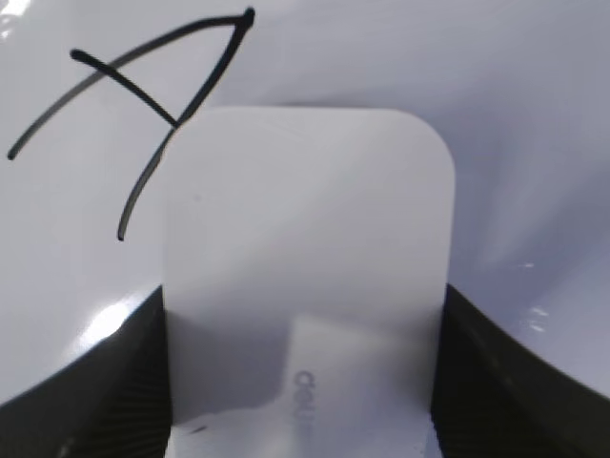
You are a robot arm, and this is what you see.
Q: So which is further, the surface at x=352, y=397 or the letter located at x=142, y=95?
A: letter located at x=142, y=95
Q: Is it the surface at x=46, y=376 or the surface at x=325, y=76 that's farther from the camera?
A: surface at x=46, y=376
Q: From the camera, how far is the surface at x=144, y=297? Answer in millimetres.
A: 160
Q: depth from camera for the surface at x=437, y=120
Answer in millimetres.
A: 139
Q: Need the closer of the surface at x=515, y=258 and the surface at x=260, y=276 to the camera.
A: surface at x=260, y=276
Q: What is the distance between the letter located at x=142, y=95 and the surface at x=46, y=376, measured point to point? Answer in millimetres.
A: 109
